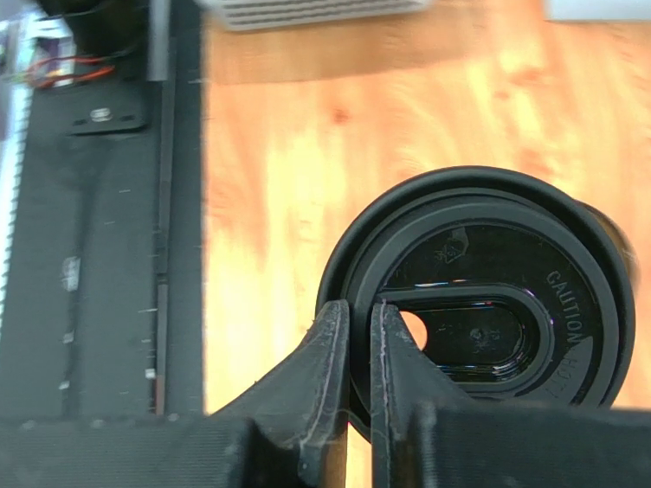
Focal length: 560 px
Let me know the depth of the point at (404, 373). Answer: approx. 9.4 centimetres
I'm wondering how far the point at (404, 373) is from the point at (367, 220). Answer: approx. 6.4 centimetres
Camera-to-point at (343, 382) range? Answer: approx. 9.7 centimetres
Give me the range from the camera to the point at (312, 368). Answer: approx. 9.9 centimetres
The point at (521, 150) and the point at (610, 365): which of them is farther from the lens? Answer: the point at (521, 150)
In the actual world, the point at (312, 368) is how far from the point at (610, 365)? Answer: approx. 8.7 centimetres
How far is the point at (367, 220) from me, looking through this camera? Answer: approx. 15.1 centimetres
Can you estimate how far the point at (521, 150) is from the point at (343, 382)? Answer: approx. 40.9 centimetres
